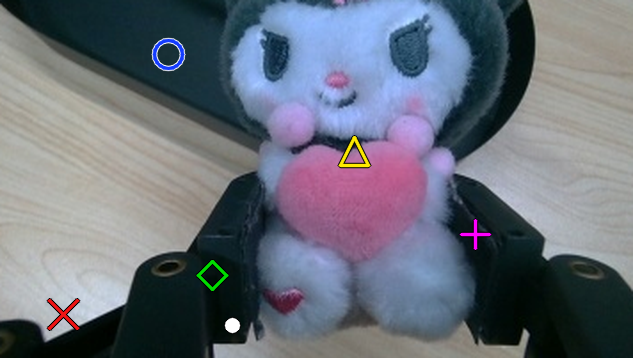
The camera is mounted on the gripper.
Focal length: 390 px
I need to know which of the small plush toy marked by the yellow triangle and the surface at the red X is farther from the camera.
the surface at the red X

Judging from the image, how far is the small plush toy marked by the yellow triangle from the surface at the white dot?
4.4 centimeters

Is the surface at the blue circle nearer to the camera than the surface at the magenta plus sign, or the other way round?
the surface at the magenta plus sign

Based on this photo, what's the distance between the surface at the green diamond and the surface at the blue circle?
17.5 centimeters

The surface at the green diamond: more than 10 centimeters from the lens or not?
no

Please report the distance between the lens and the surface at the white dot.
7.8 centimeters

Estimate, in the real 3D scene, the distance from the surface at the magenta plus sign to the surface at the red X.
18.9 centimeters

